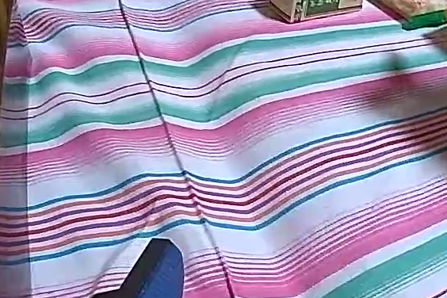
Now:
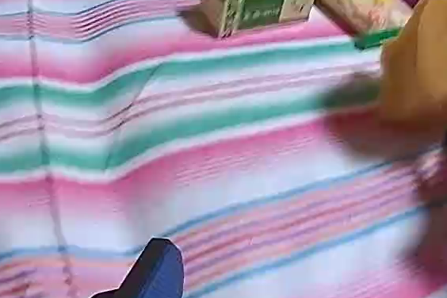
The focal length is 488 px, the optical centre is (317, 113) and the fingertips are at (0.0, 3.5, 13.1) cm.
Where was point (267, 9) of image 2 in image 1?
out of view
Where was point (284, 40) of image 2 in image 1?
[345, 23]
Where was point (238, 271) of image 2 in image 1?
[331, 183]
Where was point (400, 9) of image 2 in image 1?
out of view
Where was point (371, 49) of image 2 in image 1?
[416, 29]
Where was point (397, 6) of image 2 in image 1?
out of view
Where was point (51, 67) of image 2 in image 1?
[149, 48]
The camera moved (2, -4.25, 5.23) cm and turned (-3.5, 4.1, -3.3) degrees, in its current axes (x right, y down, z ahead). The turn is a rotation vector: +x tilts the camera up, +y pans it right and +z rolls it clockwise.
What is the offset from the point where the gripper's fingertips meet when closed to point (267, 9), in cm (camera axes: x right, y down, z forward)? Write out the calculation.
Match in image 1: out of view, so can't triangulate
Depth ≈ 29.6 cm
Right of the camera ≈ -3.1 cm
Down from the camera ≈ -6.5 cm
Offset = (right, down, depth) − fingertips = (-3.1, -6.5, 29.6) − (0.0, 3.5, 13.1) = (-3.1, -10.0, 16.5) cm
Would closing now pinch that exact spot? no
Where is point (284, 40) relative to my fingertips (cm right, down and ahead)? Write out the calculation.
Match in image 1: (345, 23)
Lens distortion: small
Without the rotation = (345, 23) rotated by (3.5, -4.1, 3.3) degrees = (316, -7)
Parallax in y = -7 − 40 = -47 px
Pixels from centre = -7 − 113 = -120 px
Depth = (focal length × move down − pixels from centre × move ahead) ÷ parallax = (488 × (-4.25) − (-120) × 5.23) ÷ (-47) = (-2074 − (-627.6)) ÷ (-47) = -1446.4 ÷ (-47) = 30.8 cm
Right of the camera = (x − centre x) × depth ÷ focal length = (284 − 317) × 30.8 ÷ 488 = -2.1 cm
Down from the camera = (y − centre y) × depth ÷ focal length = (40 − 113) × 30.8 ÷ 488 = -4.6 cm
Offset = (right, down, depth) − fingertips = (-2.1, -4.6, 30.8) − (0.0, 3.5, 13.1) = (-2.1, -8.1, 17.7) cm
Would closing now pinch that exact spot? no
